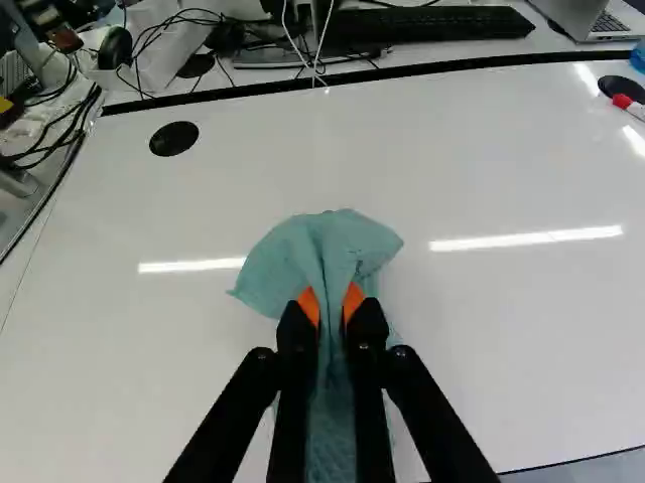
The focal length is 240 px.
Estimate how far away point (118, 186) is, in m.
0.380
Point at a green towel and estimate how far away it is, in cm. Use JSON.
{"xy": [326, 251], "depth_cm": 16.2}
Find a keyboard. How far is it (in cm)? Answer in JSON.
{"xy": [397, 24], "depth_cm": 48.0}
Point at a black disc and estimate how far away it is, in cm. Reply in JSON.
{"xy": [175, 138], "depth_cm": 43.1}
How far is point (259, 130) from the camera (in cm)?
42.9
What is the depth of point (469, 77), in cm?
45.2
